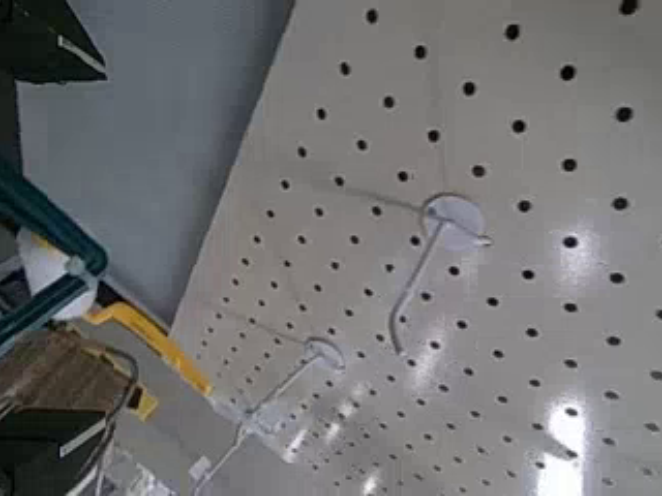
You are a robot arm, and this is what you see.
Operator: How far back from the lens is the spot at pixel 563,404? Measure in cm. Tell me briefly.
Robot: 28.0cm.
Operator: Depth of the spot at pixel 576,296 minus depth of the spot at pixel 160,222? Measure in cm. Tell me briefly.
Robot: Estimated -19.4cm.
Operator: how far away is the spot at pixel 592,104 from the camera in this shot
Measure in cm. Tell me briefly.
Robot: About 19.1cm.
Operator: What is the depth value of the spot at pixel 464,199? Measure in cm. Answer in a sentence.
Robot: The camera is 23.9cm from the spot at pixel 464,199.
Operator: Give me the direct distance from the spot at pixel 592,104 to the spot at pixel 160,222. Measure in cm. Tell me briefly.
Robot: Straight line: 36.9cm.
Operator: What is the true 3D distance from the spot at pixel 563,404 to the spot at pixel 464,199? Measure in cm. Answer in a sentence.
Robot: That's roughly 15.0cm.
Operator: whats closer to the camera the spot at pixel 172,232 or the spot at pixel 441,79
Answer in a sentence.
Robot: The nearer one is the spot at pixel 441,79.
